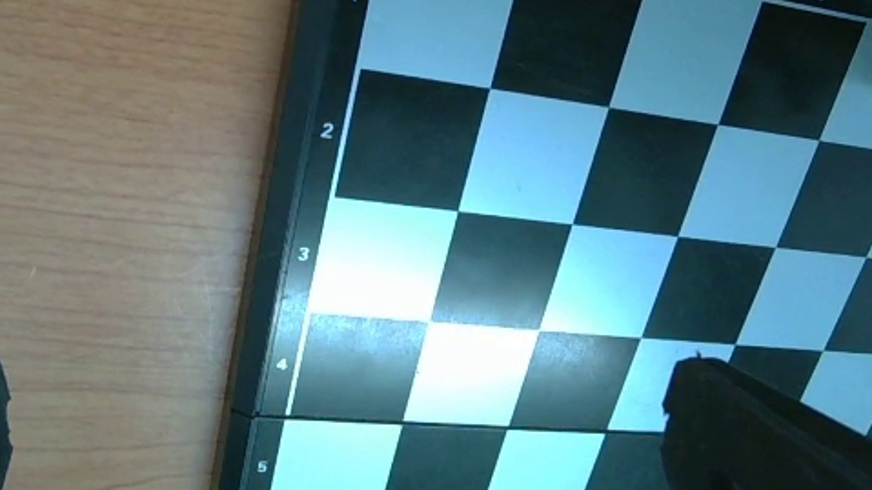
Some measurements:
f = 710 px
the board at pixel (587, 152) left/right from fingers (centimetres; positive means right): +6.2
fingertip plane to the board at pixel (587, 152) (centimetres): 8.8
